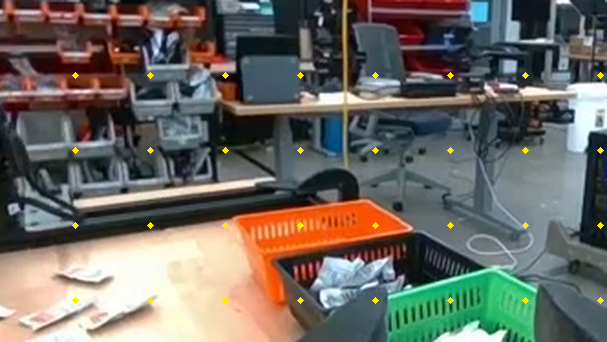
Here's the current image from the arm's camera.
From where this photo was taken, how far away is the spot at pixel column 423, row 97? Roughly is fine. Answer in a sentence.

The distance from the camera to the spot at pixel column 423, row 97 is 249 centimetres.

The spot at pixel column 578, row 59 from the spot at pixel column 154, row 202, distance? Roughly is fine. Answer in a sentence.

As the crow flies, the spot at pixel column 578, row 59 to the spot at pixel column 154, row 202 is 452 centimetres.

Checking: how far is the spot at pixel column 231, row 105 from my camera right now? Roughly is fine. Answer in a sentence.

The camera depth at the spot at pixel column 231, row 105 is 226 centimetres.

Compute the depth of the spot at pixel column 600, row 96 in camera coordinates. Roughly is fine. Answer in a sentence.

In camera coordinates, the spot at pixel column 600, row 96 has a depth of 363 centimetres.

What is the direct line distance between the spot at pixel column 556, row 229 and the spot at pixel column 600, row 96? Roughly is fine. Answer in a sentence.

The spot at pixel column 600, row 96 lies at a distance from the spot at pixel column 556, row 229 of about 171 centimetres.

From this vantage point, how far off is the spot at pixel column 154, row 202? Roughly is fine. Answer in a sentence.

From the lens, the spot at pixel column 154, row 202 is about 82 centimetres away.

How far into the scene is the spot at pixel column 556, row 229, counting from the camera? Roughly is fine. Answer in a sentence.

The spot at pixel column 556, row 229 appears at a camera distance of 235 centimetres.

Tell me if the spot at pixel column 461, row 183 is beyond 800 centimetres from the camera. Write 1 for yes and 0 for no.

0

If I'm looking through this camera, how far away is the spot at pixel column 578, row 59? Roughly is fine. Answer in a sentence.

The estimated depth of the spot at pixel column 578, row 59 from the camera is 453 centimetres.

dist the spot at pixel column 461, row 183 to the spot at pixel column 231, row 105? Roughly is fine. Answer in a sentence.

The estimated distance from the spot at pixel column 231, row 105 to the spot at pixel column 461, row 183 is 162 centimetres.

